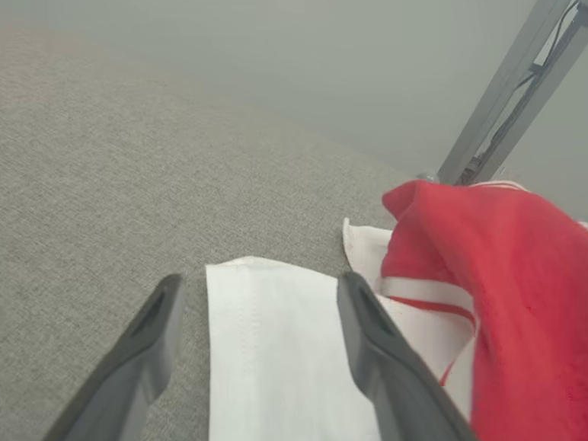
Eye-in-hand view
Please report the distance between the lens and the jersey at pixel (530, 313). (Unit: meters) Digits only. 0.113
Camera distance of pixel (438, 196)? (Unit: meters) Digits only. 0.150
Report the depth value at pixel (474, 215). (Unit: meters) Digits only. 0.135
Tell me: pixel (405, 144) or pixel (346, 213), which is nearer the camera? pixel (346, 213)
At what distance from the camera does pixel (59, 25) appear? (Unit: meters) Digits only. 0.698
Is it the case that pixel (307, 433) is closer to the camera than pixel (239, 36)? Yes.
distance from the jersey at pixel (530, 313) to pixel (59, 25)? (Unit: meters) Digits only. 0.877
